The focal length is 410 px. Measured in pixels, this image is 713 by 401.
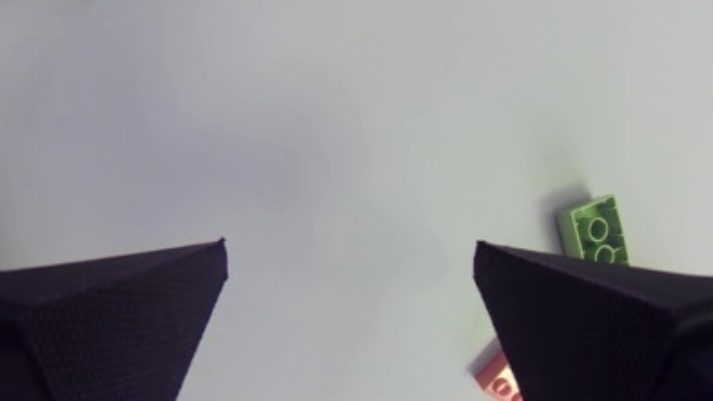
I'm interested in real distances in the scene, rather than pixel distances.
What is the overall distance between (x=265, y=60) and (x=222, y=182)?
0.248 ft

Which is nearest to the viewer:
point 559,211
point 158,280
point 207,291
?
point 158,280

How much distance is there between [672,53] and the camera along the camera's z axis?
0.724ft

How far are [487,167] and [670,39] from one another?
0.605ft

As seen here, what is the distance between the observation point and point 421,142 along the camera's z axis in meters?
0.223

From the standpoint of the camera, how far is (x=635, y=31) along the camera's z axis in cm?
22.3

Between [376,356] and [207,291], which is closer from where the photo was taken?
[207,291]

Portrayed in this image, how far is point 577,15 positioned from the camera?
22.5cm

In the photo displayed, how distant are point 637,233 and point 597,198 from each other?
5.1 cm

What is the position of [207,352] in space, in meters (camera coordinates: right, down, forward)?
(-0.086, 0.091, 0.221)

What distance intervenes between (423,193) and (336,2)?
0.412ft

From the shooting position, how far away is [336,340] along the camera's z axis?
219mm

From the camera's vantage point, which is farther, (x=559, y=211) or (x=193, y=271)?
(x=559, y=211)

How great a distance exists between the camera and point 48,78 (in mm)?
235

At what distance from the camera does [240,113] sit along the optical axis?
0.228 meters

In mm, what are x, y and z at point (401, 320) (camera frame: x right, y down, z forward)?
(24, 66, 218)

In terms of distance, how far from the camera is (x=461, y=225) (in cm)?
22.0

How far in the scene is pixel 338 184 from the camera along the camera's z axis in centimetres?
22.4

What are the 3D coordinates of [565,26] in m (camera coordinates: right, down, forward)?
(0.136, -0.108, 0.225)

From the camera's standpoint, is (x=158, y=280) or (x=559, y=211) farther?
(x=559, y=211)

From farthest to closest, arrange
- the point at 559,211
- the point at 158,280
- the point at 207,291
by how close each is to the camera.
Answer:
the point at 559,211
the point at 207,291
the point at 158,280

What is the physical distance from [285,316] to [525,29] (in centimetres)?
22.1

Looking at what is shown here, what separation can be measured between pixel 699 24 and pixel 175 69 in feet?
1.288
